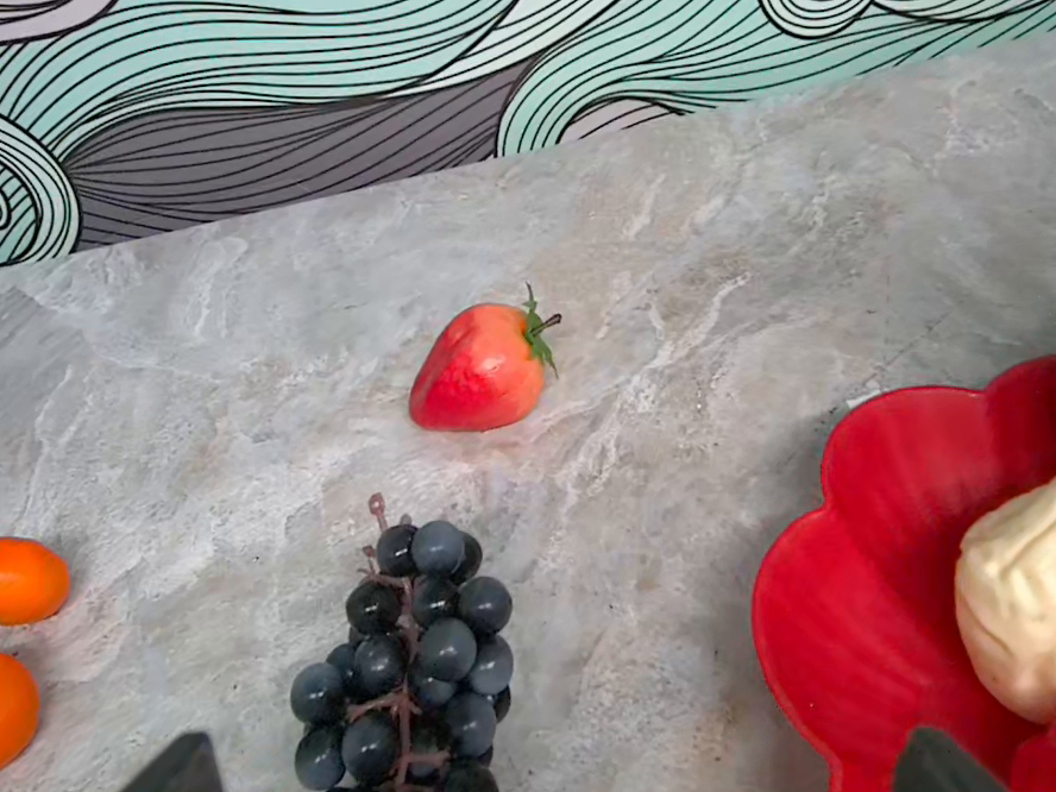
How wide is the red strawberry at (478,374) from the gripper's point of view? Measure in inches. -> approx. 2.5 inches
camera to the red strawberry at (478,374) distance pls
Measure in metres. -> approx. 0.384 metres
